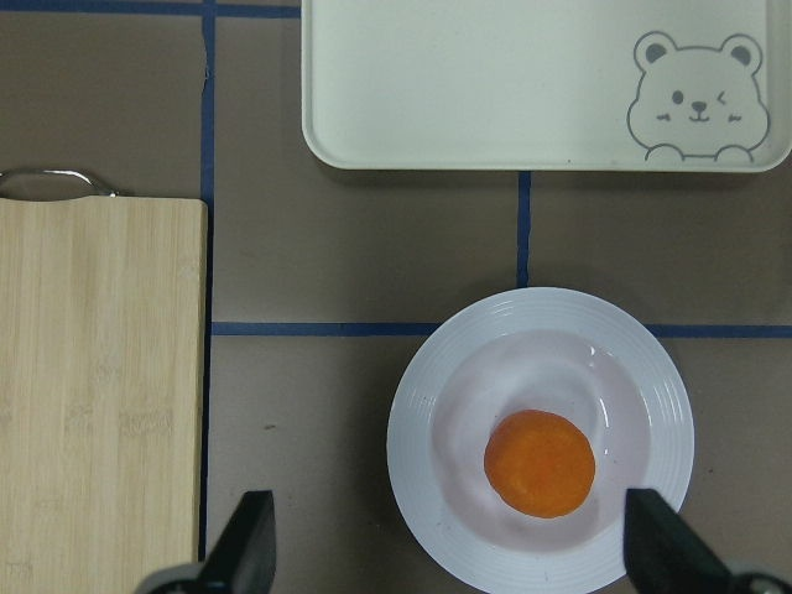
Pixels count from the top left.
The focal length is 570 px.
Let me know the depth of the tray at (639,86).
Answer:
~0.481 m
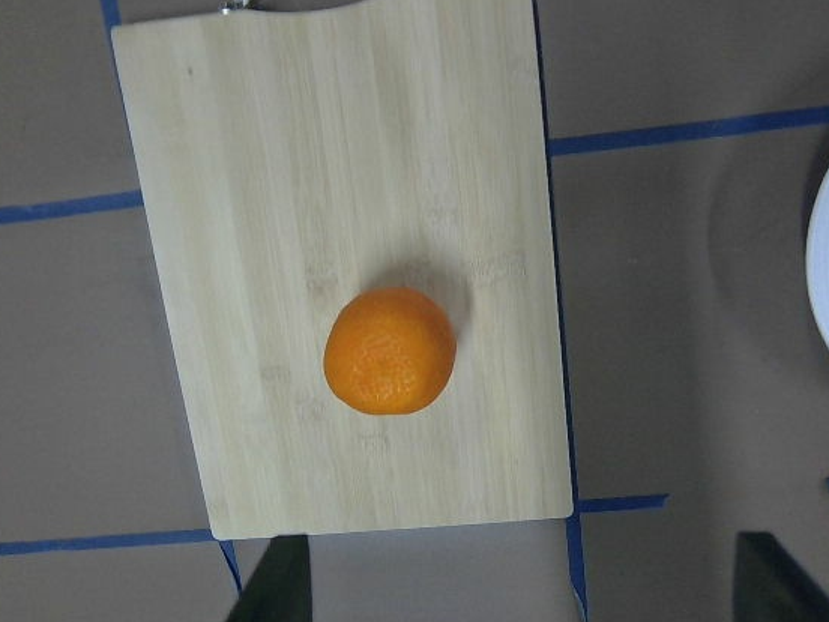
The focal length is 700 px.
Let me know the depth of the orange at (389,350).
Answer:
~0.356 m
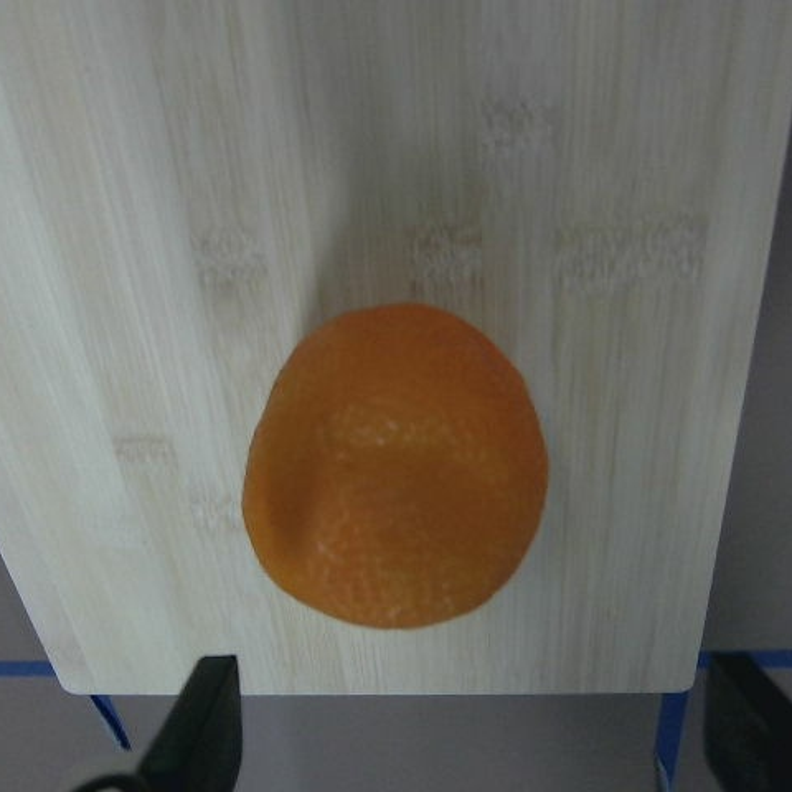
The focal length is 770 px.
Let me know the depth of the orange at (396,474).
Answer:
~0.153 m
